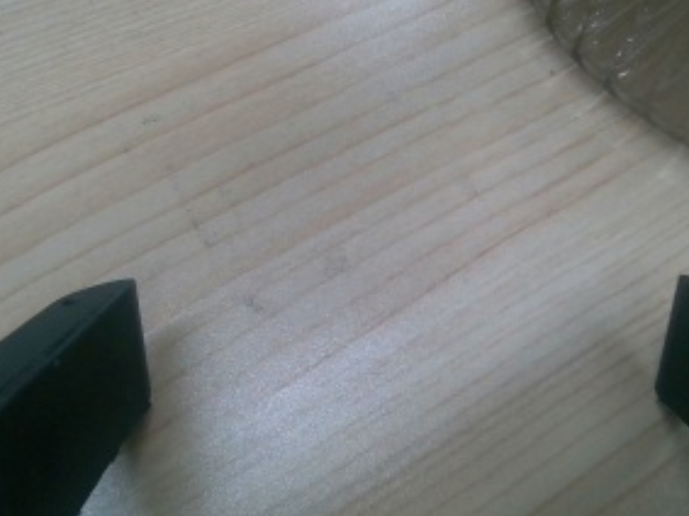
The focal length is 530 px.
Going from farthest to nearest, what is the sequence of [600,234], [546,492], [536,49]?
[536,49] → [600,234] → [546,492]

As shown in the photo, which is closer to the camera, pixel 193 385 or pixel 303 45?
pixel 193 385

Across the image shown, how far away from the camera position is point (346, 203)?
114 millimetres

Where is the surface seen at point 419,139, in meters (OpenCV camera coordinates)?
(0.017, -0.027, 0.122)

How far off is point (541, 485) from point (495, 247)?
0.046 m

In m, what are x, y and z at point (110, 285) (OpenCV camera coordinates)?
(-0.037, 0.004, 0.083)

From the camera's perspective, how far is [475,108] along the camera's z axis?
0.412ft

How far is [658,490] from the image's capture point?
0.294 ft

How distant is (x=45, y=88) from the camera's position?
129 mm

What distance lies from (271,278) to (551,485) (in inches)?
2.51

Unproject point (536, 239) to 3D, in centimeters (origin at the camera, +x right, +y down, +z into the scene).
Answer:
(4.0, -0.4, 11.1)

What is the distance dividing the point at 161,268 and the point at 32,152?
4.5 centimetres

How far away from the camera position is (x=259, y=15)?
0.456ft

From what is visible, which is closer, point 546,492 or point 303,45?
point 546,492

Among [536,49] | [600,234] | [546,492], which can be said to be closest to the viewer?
[546,492]

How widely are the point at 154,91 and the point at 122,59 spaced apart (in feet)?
0.047

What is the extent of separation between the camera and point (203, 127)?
12.3 cm

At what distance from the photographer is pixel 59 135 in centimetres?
12.3

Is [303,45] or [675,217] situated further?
[303,45]

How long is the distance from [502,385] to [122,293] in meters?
0.068

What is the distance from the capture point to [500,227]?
4.40 inches

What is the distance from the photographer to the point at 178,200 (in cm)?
11.5
